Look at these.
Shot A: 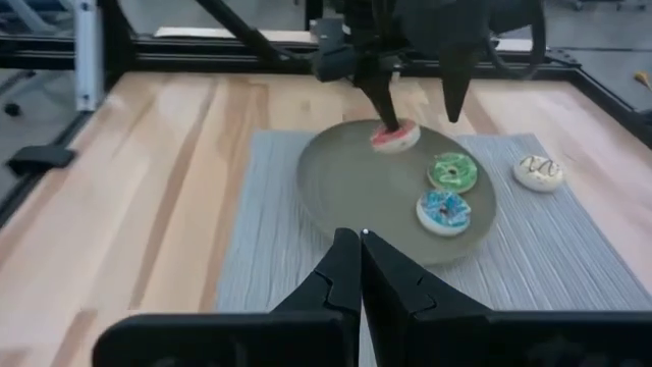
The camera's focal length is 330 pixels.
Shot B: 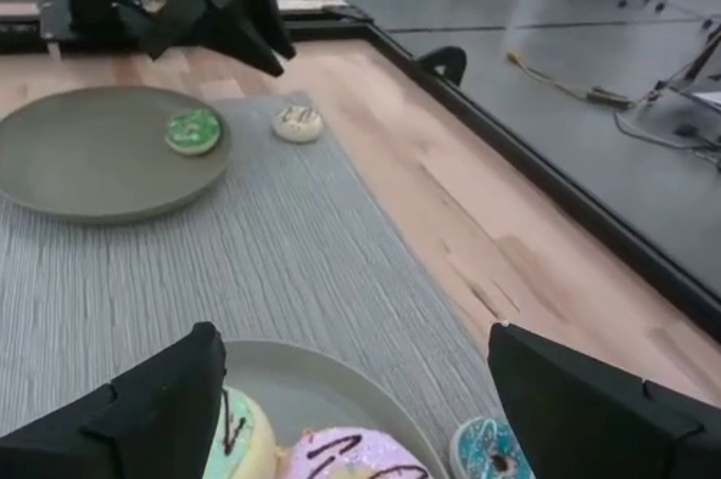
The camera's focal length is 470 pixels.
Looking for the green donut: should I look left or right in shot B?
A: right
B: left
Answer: B
